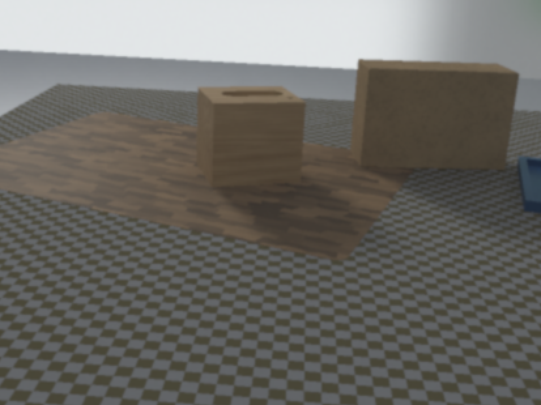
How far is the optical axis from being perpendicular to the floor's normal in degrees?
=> 20
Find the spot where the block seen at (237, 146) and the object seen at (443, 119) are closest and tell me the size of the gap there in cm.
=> 7.4
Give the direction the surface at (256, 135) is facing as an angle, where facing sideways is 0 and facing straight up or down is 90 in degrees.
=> 0
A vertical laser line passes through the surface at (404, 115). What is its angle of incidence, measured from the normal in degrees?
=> 90
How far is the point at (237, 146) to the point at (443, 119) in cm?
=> 21.1
